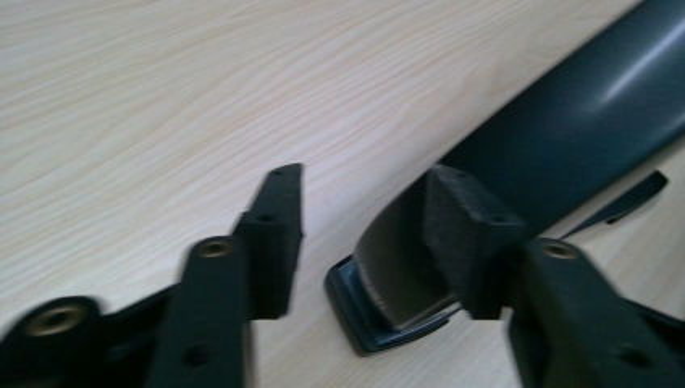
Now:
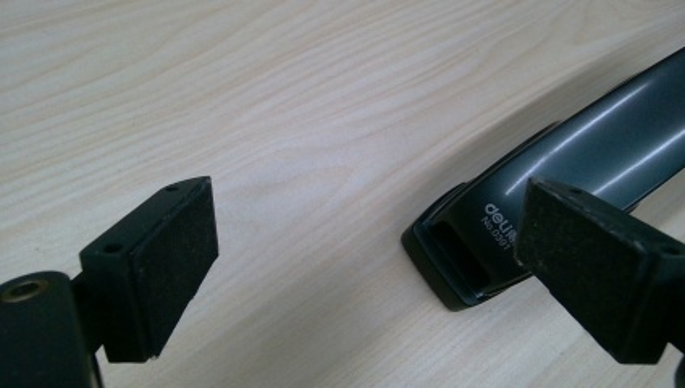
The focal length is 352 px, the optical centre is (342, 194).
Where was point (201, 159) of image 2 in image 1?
[130, 247]
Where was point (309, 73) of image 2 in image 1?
[235, 153]
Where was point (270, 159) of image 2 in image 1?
[196, 239]
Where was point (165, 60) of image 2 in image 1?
[101, 156]
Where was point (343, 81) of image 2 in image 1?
[267, 157]
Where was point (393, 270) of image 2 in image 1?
[314, 338]
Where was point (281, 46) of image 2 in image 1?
[210, 130]
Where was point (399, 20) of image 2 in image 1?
[321, 93]
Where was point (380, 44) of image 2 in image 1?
[303, 117]
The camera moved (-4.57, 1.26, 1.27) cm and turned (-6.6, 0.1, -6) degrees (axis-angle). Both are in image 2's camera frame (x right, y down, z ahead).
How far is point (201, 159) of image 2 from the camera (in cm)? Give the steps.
Match in image 1: (130, 247)
Lens distortion: small
Corrected for the turn = (130, 247) rotated by (6.6, -0.1, 6) degrees = (128, 184)
Disparity in x = 128 − 201 = -73 px
Pixels from centre = 128 − 342 = -214 px
Depth = (focal length × move right − pixels from centre × move ahead) / disparity = (352 × (-4.57) − (-214) × 1.27) / (-73) = (-1608.64 − (-271.78)) / (-73) = -1336.86 / (-73) = 18.3 cm
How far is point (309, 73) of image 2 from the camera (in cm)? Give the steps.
Match in image 1: (235, 153)
Lens distortion: small
Corrected for the turn = (235, 153) rotated by (6.6, -0.1, 6) degrees = (239, 100)
Disparity in x = 239 − 309 = -70 px
Pixels from centre = 239 − 342 = -103 px
Depth = (focal length × move right − pixels from centre × move ahead) / disparity = (352 × (-4.57) − (-103) × 1.27) / (-70) = (-1608.64 − (-130.81)) / (-70) = -1477.83 / (-70) = 21.1 cm
